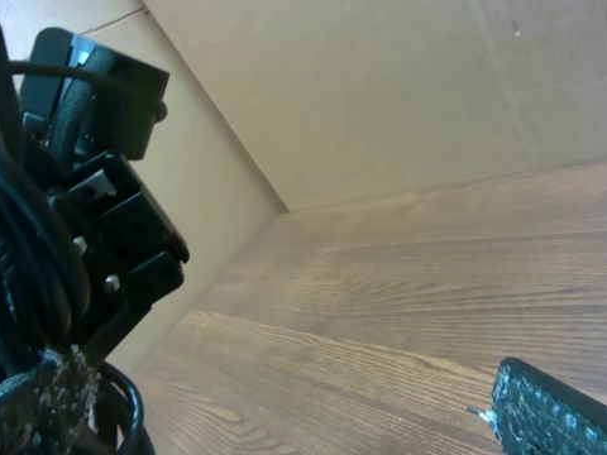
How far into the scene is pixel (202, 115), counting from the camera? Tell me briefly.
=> Looks like 1.10 m.
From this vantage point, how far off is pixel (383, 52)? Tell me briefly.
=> Approximately 0.69 m.
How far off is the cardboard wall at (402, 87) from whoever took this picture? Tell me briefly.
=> I'd estimate 0.71 m.
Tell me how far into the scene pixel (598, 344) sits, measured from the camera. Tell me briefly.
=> 0.39 m or so.
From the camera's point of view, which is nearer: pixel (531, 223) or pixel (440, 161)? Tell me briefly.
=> It's pixel (531, 223).
